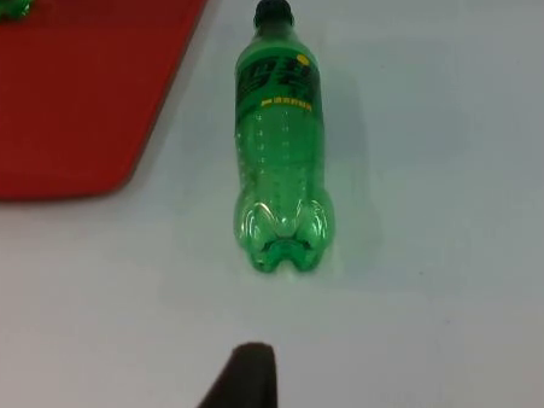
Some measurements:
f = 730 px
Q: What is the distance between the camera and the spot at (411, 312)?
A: Roughly 44.1 centimetres from the viewpoint.
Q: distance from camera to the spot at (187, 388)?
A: The camera is 42.0 centimetres from the spot at (187, 388).
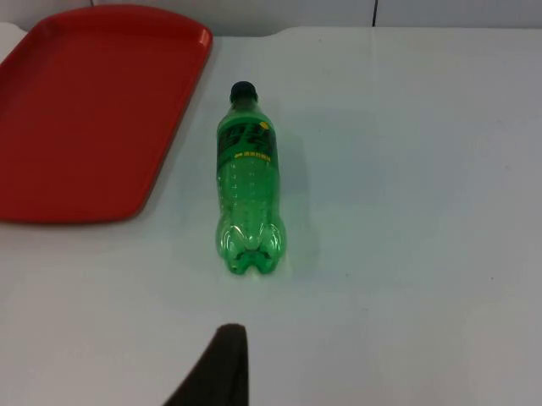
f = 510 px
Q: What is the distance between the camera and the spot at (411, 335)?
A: Roughly 42.2 centimetres from the viewpoint.
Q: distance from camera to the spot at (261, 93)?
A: The camera is 63.7 centimetres from the spot at (261, 93).
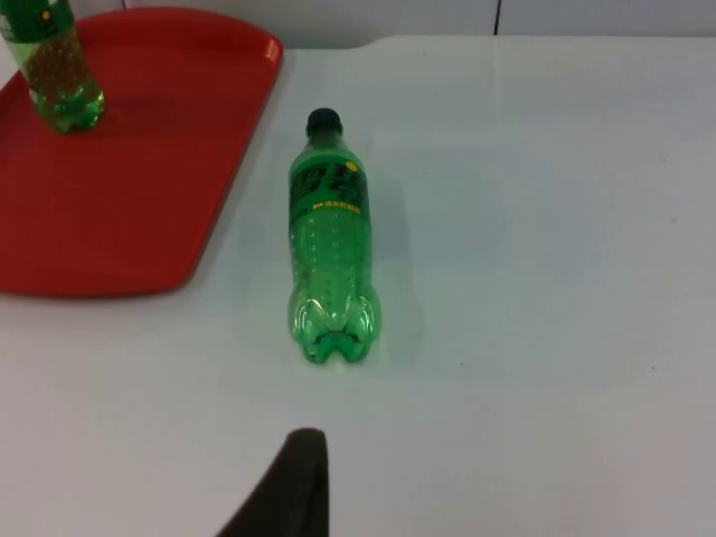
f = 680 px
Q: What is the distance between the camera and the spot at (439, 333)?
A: Roughly 47.8 centimetres from the viewpoint.
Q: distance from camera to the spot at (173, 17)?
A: The camera is 71.1 centimetres from the spot at (173, 17).
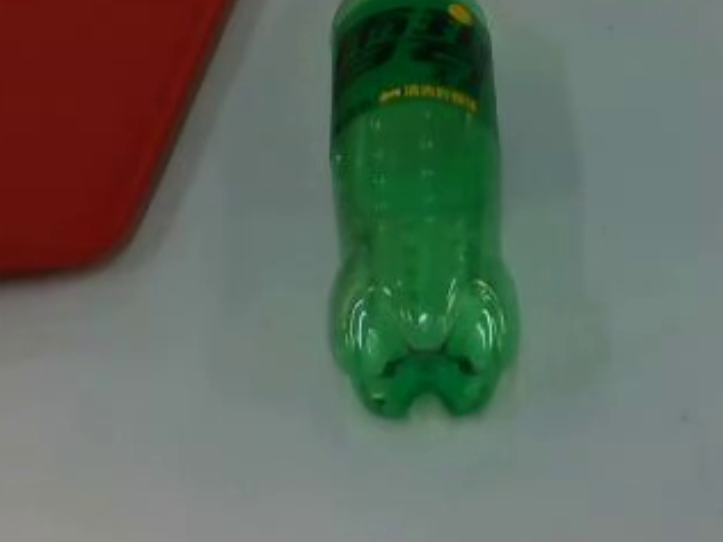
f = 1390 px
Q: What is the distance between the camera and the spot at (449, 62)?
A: Roughly 49.3 centimetres from the viewpoint.
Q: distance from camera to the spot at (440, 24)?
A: The camera is 50.5 centimetres from the spot at (440, 24).
